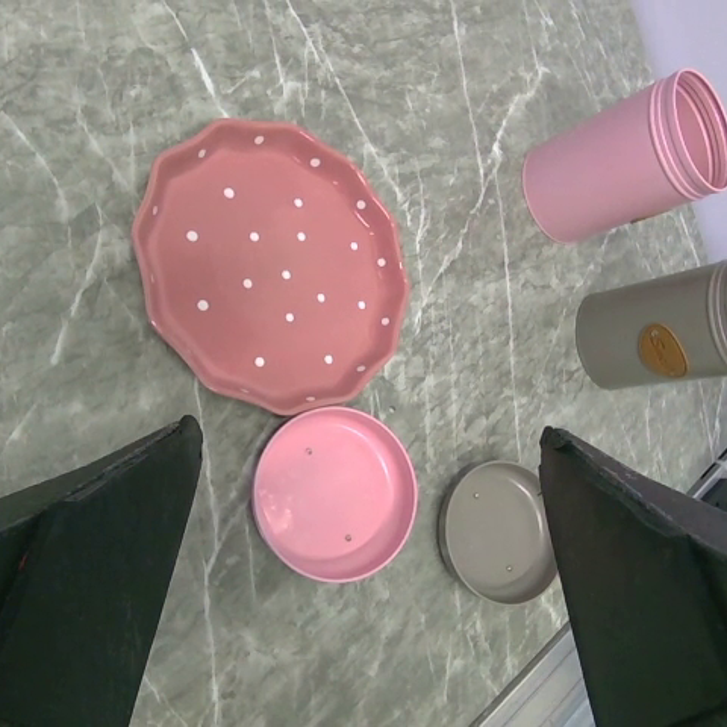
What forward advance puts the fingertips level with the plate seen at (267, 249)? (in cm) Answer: 23.2 cm along the approach axis.
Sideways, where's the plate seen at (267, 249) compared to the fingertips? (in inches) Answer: Estimate: 3.2 in left.
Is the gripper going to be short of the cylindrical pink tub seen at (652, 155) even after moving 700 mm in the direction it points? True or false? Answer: False.
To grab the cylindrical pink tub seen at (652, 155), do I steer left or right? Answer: Right, judging by the image.
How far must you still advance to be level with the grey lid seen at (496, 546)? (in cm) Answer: I'd say 11.6 cm.
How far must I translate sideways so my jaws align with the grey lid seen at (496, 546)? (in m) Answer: Roughly 0.090 m right for the grey lid seen at (496, 546).
